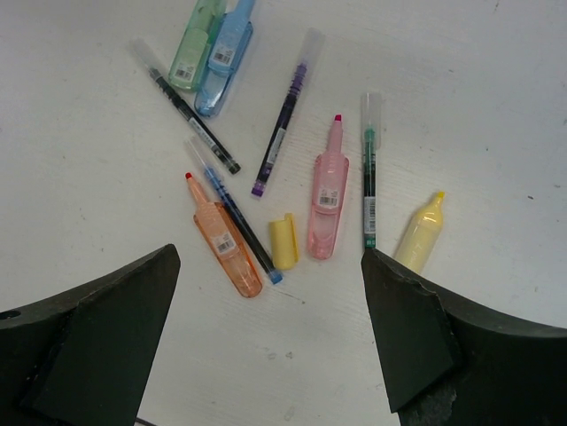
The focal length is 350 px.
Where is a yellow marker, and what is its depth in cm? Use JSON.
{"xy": [418, 232], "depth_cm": 27.3}
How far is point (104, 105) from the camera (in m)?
0.303
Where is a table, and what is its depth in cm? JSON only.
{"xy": [89, 177], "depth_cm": 30.8}
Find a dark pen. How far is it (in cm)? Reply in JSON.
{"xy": [191, 119], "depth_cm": 28.8}
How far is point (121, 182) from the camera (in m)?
0.305
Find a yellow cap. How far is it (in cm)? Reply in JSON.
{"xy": [284, 240], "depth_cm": 27.5}
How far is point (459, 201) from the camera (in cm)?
27.9
